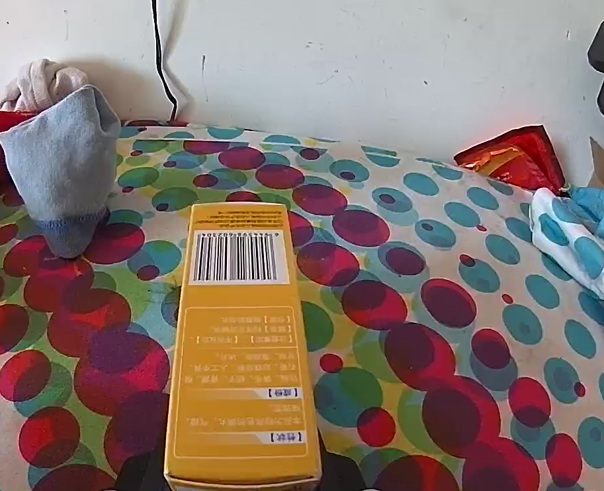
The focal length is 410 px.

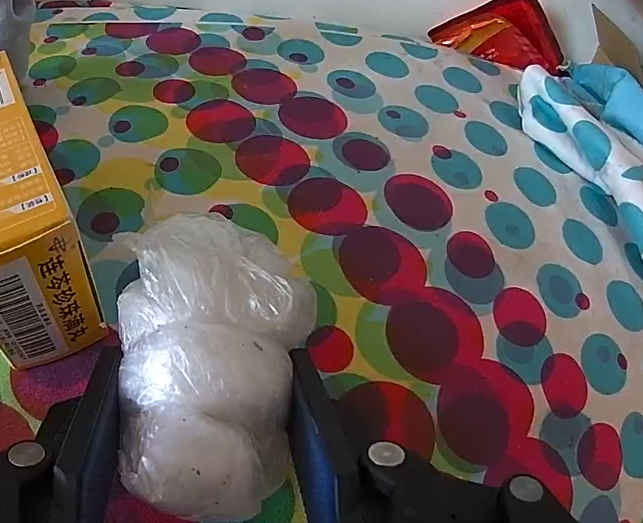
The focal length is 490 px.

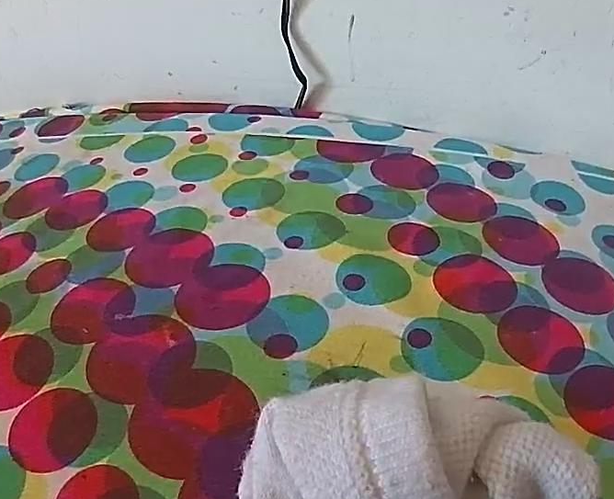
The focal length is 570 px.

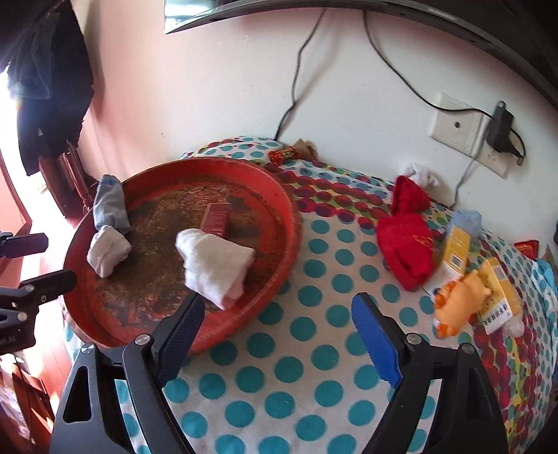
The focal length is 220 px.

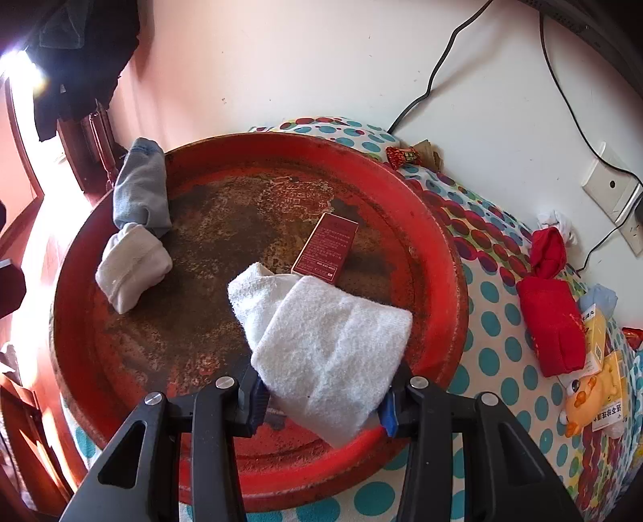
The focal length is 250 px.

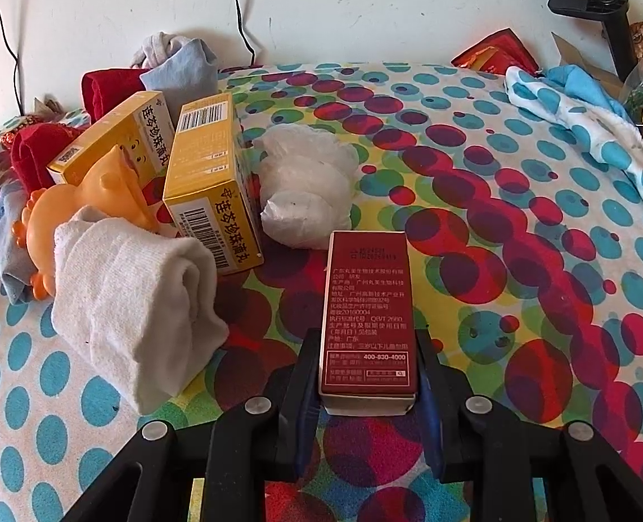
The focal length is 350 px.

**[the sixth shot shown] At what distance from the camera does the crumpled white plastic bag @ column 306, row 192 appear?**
About 136 mm

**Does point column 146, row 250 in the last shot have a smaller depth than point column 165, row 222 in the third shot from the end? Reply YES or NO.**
YES

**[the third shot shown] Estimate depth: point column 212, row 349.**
About 163 mm

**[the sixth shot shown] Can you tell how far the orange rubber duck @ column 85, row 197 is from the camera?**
About 135 mm

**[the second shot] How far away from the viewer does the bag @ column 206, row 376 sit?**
About 90 mm

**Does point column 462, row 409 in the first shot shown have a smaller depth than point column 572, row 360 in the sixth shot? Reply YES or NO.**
NO

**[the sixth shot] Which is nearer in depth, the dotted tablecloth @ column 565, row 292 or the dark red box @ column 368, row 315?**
The dark red box

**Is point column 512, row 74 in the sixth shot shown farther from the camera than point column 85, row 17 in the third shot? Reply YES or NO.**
NO

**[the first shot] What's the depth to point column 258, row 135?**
About 270 mm

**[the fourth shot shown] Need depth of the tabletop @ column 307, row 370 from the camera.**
About 155 mm

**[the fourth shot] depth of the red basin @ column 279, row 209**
About 283 mm

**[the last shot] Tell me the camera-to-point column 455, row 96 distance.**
About 252 mm

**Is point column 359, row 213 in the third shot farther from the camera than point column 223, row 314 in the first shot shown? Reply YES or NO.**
YES

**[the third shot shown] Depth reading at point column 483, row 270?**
About 188 mm

